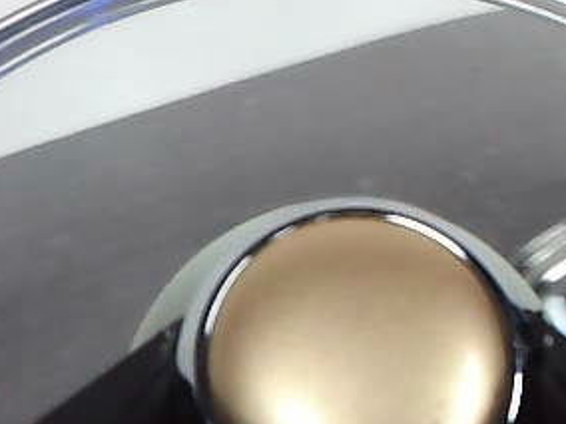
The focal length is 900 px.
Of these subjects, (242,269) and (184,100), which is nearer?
(242,269)

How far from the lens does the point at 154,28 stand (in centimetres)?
81.6

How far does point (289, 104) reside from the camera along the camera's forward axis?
0.82 metres

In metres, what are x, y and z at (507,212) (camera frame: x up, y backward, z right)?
(0.000, -0.645, 0.162)

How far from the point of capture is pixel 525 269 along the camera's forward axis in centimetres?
41.6

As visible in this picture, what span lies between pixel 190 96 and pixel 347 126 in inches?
6.96

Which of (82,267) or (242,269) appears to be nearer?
(242,269)

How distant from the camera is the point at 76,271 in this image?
2.429 ft

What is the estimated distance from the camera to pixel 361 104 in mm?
794

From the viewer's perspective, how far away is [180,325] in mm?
123

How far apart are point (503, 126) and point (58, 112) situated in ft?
1.35

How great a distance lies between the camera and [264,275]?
0.11 meters

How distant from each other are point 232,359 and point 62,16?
86 millimetres

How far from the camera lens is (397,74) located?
2.662 feet

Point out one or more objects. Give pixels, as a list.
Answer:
- glass lid (100,120)

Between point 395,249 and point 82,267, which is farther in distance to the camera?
point 82,267

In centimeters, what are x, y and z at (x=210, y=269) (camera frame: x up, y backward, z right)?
(-0.7, -11.5, -0.9)
